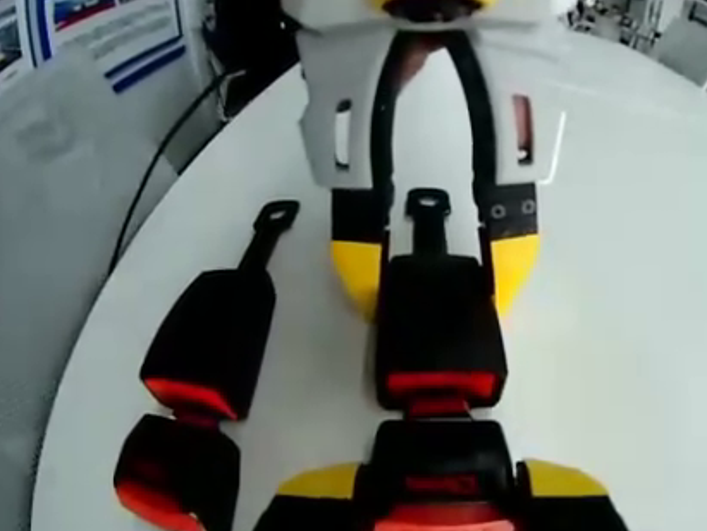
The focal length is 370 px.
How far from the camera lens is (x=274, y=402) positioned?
15.4cm

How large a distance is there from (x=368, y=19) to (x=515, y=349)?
0.495ft

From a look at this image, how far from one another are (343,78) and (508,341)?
0.448 ft

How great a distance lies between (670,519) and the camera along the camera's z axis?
0.079m

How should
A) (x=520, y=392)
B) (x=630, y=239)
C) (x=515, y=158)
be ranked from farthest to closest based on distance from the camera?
1. (x=630, y=239)
2. (x=520, y=392)
3. (x=515, y=158)

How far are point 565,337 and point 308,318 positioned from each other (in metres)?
0.131

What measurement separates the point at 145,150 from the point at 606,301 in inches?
15.49

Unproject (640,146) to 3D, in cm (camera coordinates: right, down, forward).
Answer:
(31.7, -15.0, 30.5)

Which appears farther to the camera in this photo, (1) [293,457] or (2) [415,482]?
(1) [293,457]

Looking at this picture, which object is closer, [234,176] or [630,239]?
[630,239]

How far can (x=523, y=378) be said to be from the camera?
5.68 inches

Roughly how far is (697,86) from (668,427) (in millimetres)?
1361

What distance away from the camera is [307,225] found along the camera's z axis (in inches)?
9.44

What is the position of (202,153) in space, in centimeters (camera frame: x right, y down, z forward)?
(-16.7, -12.1, 35.7)

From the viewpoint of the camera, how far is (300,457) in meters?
0.135

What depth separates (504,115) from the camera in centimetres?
11.1

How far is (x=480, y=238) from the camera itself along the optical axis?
14.1 cm

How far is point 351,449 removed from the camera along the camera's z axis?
13.5 cm

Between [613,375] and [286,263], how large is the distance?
0.190 m

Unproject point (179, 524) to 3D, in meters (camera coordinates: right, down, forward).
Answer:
(-0.071, 0.091, 0.098)

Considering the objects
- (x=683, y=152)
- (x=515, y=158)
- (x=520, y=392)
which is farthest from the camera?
(x=683, y=152)

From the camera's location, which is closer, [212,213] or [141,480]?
[141,480]

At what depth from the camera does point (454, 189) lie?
25.2 centimetres
